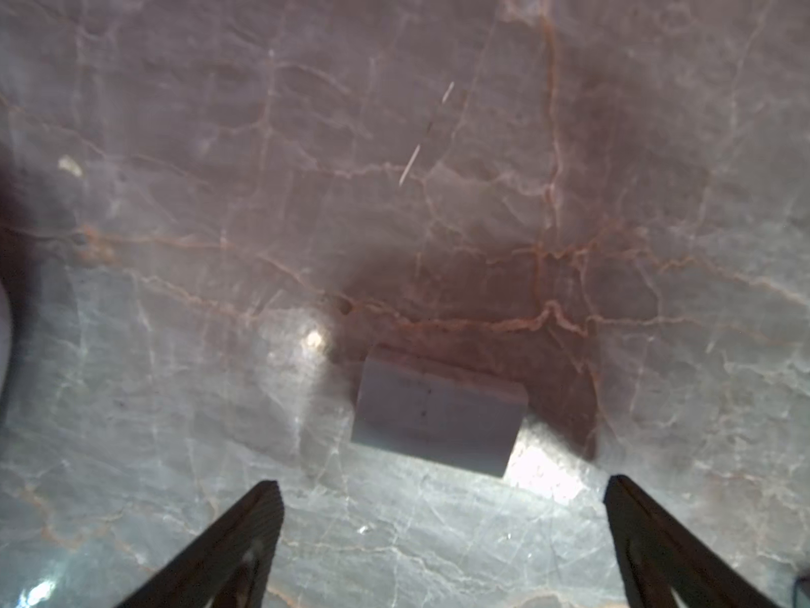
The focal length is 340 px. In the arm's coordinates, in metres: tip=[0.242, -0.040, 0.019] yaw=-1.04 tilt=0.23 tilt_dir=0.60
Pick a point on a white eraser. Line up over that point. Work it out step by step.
White eraser: pixel (436, 415)
Going straight down, the gripper lands at: (443, 465)
Offset right in the image ≈ -0.002 m
Offset up in the image ≈ 0.023 m
Image right, in the arm's axes = (cos(yaw), sin(yaw)) = (cos(-1.04), sin(-1.04)) = (0.506, -0.862)
Image up, in the arm's axes = (-sin(yaw), cos(yaw)) = (0.862, 0.506)
Move = offset right × image right + offset up × image up = -0.002 × (0.506, -0.862) + 0.023 × (0.862, 0.506) = (0.019, 0.013) m
Goal = tip + move = (0.242, -0.040) + (0.019, 0.013) = (0.261, -0.027) m
Distance to move = √(0.019² + 0.013²) = 0.023 m
Lined up before moving (within 0.02 m)? 0.023 ≥ 0.02, so no
